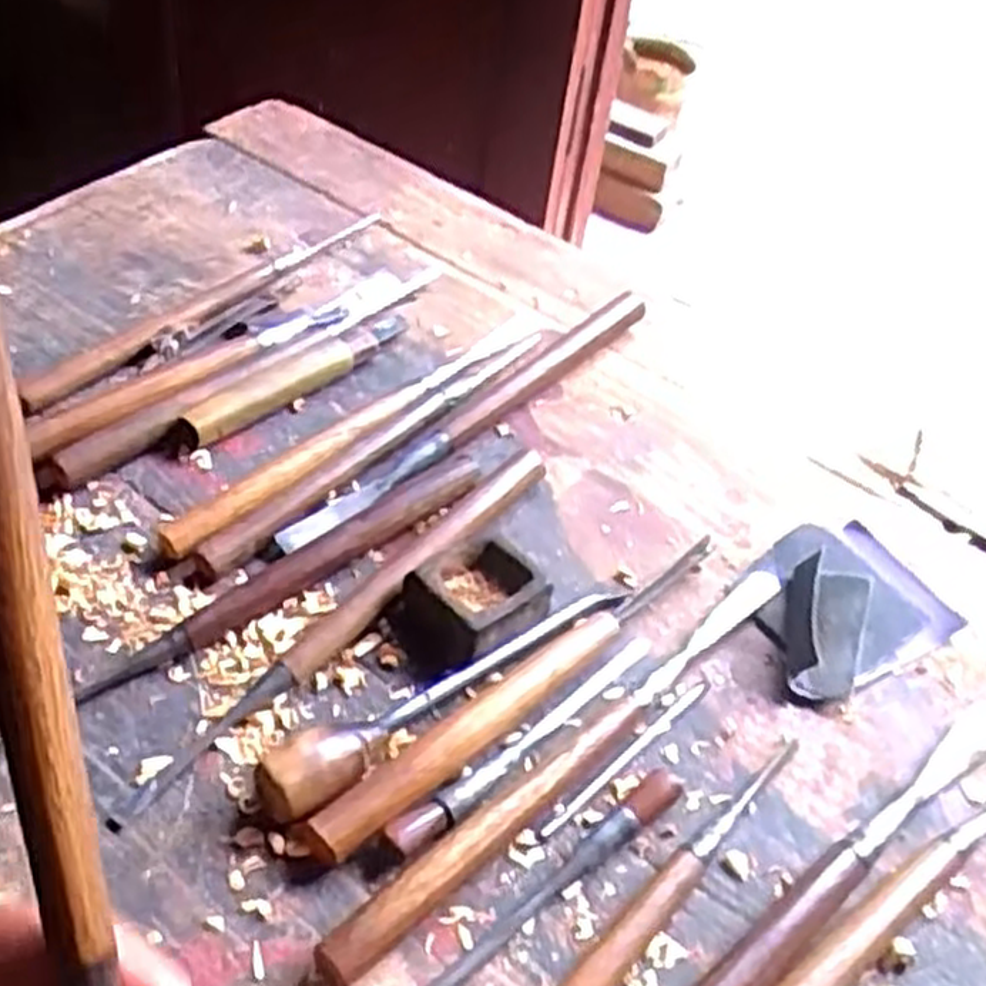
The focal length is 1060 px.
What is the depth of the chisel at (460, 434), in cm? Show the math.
Endpoints: (278, 551), (642, 299)
Actual size ≈ 22.3 cm
Size in pixels = √((642 − 278)² + (551 − 299)²) = 443 px
Depth = focal length × actual size ÷ size in pixels = 1060 × 22.3 ÷ 443 = 53.4 cm
